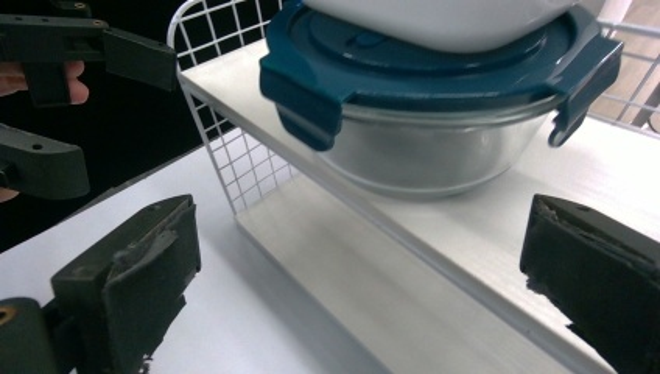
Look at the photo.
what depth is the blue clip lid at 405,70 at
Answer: Its depth is about 12.6 centimetres.
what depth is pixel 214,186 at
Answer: Its depth is about 47.8 centimetres.
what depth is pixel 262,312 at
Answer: Its depth is about 34.4 centimetres.
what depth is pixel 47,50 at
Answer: Its depth is about 17.7 centimetres.
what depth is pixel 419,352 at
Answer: Its depth is about 29.3 centimetres.
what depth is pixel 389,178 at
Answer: Its depth is about 16.2 centimetres.
